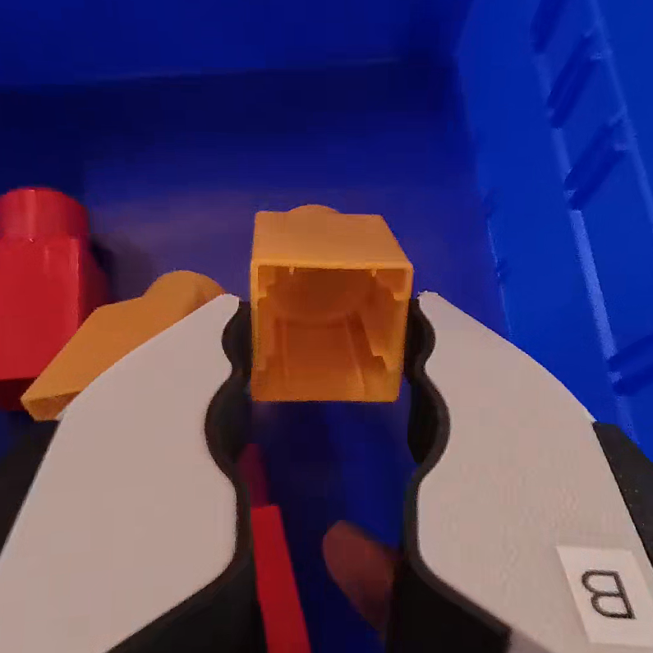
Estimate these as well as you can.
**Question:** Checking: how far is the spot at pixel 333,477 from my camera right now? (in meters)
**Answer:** About 0.186 m from the camera.

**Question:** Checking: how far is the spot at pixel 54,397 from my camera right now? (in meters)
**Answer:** About 0.145 m from the camera.

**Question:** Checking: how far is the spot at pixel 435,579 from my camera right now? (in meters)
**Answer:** About 0.070 m from the camera.

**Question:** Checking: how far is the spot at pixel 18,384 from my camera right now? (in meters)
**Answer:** About 0.166 m from the camera.

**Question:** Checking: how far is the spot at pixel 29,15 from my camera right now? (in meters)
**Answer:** About 0.204 m from the camera.

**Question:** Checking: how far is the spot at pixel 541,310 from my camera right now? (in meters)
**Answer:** About 0.182 m from the camera.

